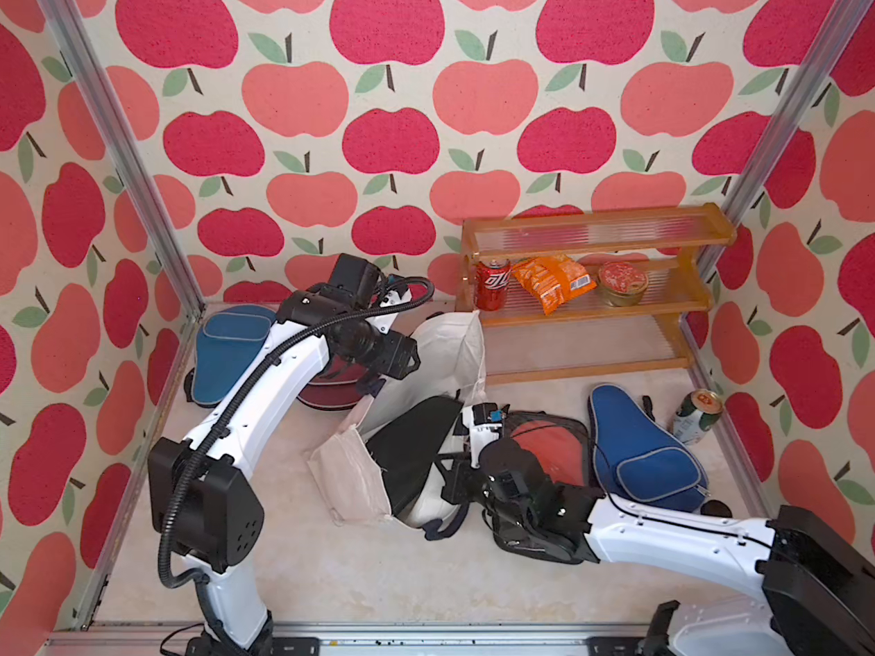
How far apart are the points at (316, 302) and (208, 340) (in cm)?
59.5
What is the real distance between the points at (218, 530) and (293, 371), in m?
0.17
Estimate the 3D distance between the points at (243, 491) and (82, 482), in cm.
54.4
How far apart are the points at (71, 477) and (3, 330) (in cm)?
27.4
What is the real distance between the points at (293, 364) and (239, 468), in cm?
13.0
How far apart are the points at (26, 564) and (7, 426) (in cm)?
20.7
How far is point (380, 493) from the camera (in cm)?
71.2
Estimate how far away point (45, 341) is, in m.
0.75
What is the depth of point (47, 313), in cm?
76.5
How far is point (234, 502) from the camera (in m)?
0.46
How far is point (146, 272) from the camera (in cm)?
106.9
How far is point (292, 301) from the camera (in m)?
0.60
